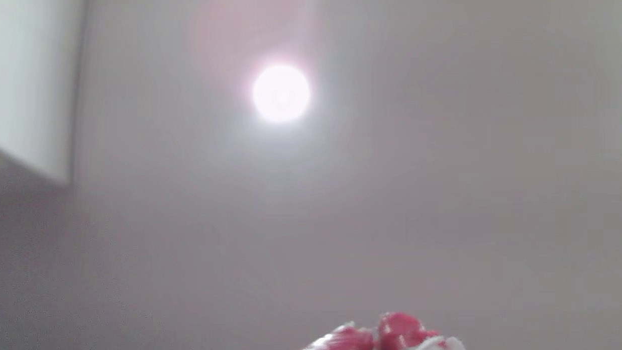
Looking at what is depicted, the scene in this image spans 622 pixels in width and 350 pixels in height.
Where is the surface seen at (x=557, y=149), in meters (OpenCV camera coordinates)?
(0.514, -0.058, 1.213)

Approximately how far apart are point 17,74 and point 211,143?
444mm

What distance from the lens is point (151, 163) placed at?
1.284 m

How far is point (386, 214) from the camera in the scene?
1.218m

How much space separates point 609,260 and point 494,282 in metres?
0.264

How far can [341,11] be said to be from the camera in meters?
1.314

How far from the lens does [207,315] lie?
3.973 ft

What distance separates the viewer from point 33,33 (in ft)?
3.665

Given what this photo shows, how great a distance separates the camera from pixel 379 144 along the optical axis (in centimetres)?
124.8

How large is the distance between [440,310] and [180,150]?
0.625 meters

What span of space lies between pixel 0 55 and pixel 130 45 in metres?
0.398

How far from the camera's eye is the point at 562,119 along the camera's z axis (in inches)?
48.22

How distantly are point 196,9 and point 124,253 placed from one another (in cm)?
56.5

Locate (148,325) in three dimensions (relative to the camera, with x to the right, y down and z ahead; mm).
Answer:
(-336, 308, 1217)

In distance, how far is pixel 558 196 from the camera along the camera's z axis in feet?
3.916

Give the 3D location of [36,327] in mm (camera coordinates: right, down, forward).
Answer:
(-621, 336, 1237)

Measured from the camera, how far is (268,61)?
1.305 meters

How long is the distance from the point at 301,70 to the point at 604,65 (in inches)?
26.91
